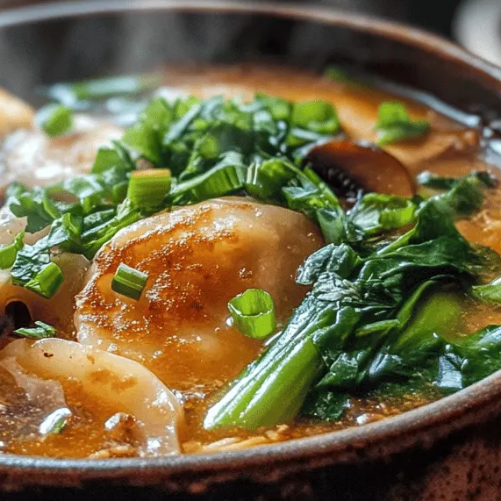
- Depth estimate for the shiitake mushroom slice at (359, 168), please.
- ~16.9 inches
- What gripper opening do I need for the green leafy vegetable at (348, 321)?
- ~1.1 inches
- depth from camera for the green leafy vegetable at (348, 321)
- ~14.5 inches
